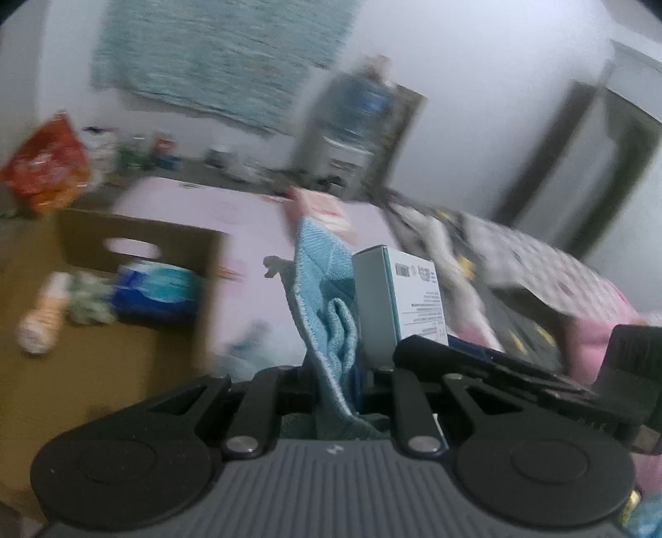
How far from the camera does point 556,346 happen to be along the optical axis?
2.052 ft

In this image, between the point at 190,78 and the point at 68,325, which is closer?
the point at 68,325

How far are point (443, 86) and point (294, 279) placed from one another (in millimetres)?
1981

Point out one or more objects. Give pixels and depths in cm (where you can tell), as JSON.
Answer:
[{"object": "blue-and-white pack", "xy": [155, 290], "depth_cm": 35.0}, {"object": "light-blue knitted cloth", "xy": [327, 290]}, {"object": "pink sheet", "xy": [244, 232], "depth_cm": 58.1}]

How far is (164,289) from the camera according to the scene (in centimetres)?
35.6

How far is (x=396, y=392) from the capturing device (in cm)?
8.5

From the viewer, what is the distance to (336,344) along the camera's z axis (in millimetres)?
122

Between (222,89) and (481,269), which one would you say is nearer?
(481,269)

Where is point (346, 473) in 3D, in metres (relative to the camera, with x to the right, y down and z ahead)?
(0.002, 0.037, 0.052)

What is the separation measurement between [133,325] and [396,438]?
409mm

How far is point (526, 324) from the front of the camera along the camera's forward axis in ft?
2.085

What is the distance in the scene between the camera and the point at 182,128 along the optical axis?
4.692 ft

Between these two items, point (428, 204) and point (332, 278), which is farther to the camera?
point (428, 204)

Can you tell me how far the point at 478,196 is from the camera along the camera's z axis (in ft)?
7.333

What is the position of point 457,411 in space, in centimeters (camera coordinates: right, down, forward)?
(3.4, 3.6, 7.6)

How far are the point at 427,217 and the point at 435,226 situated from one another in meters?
0.058

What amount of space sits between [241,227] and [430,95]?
5.318 feet

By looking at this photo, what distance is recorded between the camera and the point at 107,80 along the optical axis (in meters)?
1.038
